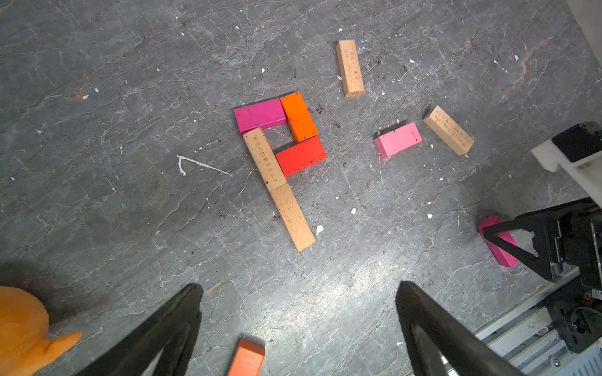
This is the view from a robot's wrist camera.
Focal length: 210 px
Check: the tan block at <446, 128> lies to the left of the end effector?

No.

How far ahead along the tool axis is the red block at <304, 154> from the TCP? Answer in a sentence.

Measured along the approach axis, the fingertips are short of the red block at <304, 154> by 18.8 centimeters.

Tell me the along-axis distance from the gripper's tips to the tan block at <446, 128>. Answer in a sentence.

The approach depth from the fingertips to the tan block at <446, 128> is about 24.2 centimeters.

